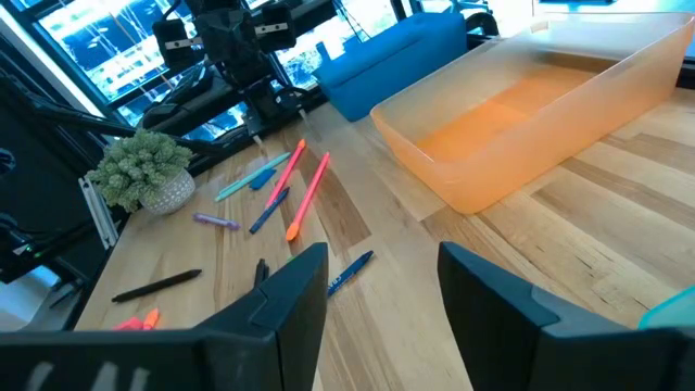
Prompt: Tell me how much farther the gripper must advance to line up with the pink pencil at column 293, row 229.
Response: 11 in

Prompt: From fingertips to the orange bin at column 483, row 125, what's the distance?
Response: 14 in

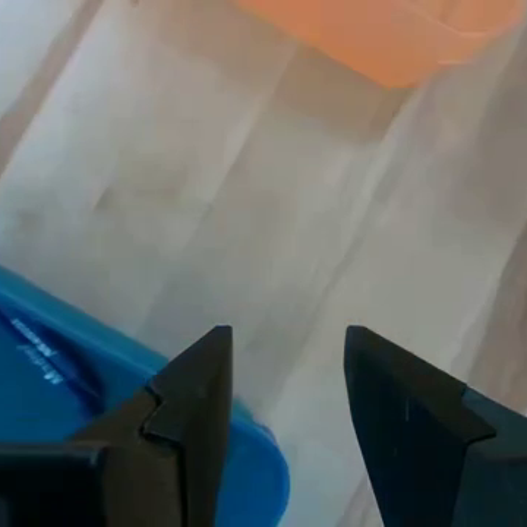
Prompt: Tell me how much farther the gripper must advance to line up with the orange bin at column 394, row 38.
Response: 4 in

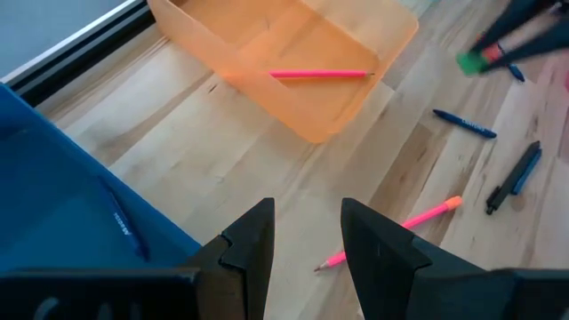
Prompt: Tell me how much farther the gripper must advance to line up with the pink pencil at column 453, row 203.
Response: 8 in

